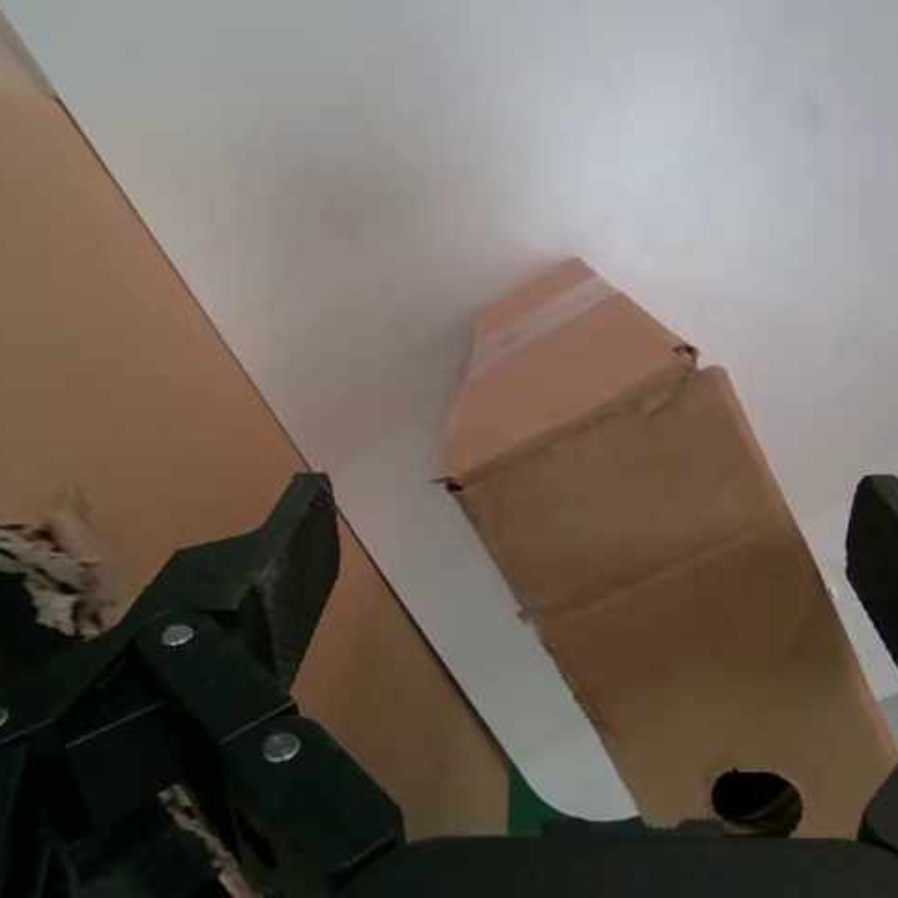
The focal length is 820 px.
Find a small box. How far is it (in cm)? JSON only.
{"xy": [651, 564], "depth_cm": 14.5}
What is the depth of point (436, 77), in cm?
34.2
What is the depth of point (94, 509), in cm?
22.9
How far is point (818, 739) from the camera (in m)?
0.161
